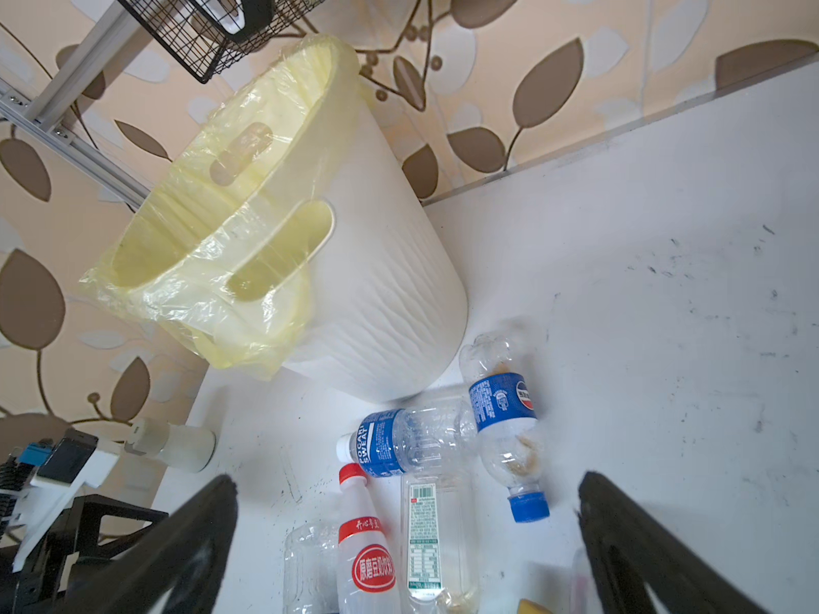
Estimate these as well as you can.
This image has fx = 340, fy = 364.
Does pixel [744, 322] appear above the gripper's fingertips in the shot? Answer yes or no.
yes

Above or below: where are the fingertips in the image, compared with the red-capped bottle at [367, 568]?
above

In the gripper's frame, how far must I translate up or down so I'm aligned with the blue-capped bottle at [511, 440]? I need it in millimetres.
down 152 millimetres

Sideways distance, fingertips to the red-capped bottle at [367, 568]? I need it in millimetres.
left 36 millimetres

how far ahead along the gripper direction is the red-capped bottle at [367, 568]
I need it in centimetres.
12 centimetres

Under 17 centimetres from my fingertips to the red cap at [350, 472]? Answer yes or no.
no

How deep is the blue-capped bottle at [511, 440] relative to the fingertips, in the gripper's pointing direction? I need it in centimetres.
16 centimetres

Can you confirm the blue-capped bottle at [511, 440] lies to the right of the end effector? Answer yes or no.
yes

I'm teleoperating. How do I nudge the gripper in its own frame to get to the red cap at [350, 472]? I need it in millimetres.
left 64 millimetres, down 253 millimetres, forward 209 millimetres

